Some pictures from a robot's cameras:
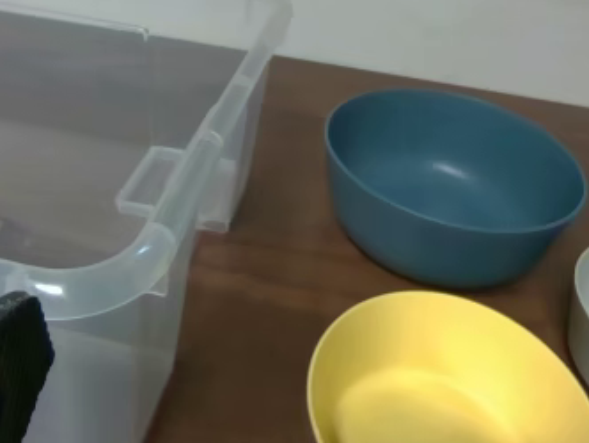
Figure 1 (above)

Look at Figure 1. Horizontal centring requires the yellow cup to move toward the left.
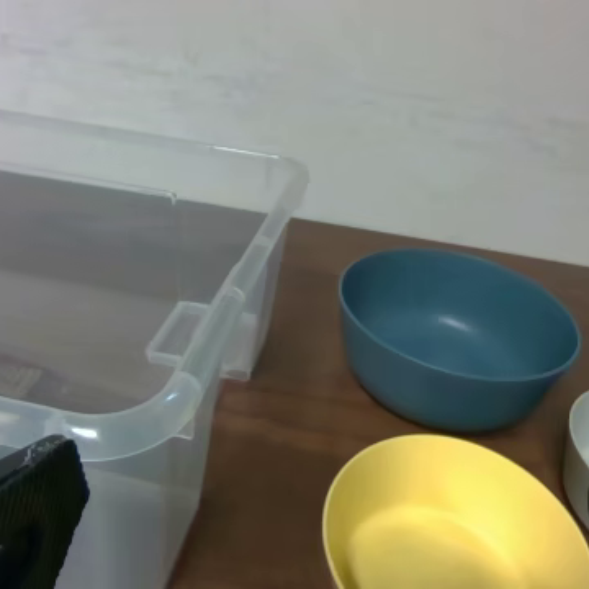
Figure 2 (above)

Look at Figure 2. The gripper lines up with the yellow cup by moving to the right.
